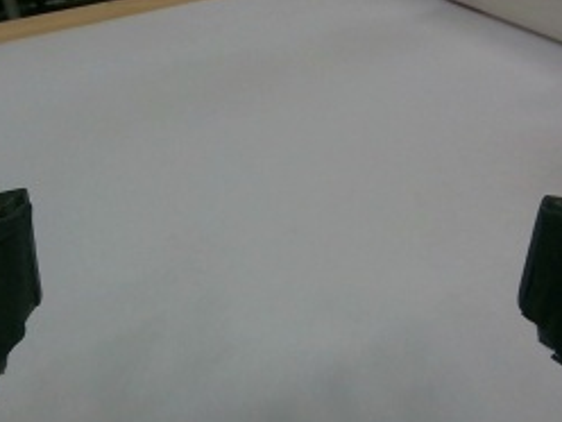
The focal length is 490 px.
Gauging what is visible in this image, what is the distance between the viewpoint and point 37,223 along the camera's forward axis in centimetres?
22.4

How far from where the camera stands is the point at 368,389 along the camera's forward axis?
0.592 ft

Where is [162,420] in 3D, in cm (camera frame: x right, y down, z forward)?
(-4.0, 7.0, 16.4)

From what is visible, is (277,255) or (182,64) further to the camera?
(182,64)

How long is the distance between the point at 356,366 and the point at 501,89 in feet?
0.819

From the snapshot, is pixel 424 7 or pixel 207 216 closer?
pixel 207 216

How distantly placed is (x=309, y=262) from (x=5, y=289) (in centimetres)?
15.7

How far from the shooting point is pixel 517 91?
35.1 centimetres

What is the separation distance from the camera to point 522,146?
0.301 m

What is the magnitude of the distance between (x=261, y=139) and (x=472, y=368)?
6.39 inches

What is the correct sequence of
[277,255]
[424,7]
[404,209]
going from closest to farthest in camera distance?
[277,255] → [404,209] → [424,7]

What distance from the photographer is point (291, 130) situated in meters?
0.297

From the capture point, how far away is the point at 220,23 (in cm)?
41.1

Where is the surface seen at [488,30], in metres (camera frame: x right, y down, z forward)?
(0.175, -0.153, 0.429)

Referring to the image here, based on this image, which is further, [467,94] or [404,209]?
[467,94]

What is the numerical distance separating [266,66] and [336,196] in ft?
0.477

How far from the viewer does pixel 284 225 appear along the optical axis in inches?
9.35

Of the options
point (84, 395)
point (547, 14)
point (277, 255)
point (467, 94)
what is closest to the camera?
point (84, 395)

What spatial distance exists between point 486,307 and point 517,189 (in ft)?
0.289

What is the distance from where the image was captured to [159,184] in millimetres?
253

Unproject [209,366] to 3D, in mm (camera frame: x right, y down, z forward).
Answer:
(-26, 57, 180)

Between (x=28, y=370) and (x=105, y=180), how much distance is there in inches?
4.29

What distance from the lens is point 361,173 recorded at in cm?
27.1
